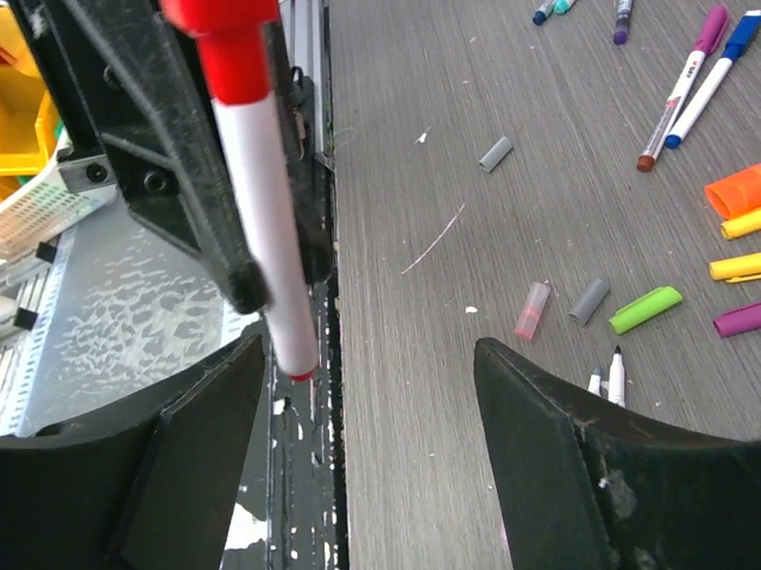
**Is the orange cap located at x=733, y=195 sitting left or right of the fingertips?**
right

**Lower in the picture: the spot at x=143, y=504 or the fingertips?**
the spot at x=143, y=504

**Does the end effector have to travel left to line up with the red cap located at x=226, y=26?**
yep

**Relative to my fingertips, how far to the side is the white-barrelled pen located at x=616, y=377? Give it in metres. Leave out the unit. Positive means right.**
+0.148

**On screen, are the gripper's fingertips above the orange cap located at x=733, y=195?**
nope

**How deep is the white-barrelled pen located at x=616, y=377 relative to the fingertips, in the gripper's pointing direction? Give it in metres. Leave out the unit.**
0.057

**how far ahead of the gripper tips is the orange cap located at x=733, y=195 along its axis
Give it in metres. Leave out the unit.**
0.143

